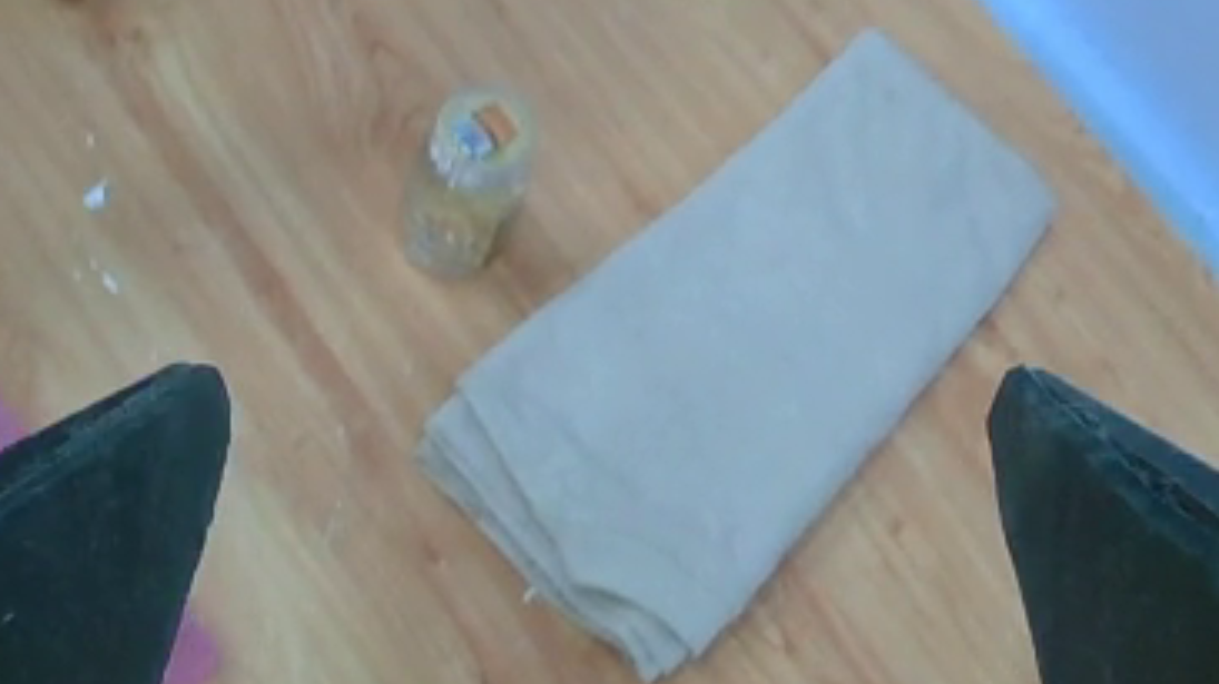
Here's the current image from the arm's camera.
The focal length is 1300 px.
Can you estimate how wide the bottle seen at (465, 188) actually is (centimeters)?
4.4 cm wide.

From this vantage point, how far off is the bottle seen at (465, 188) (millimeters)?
Around 523 mm.

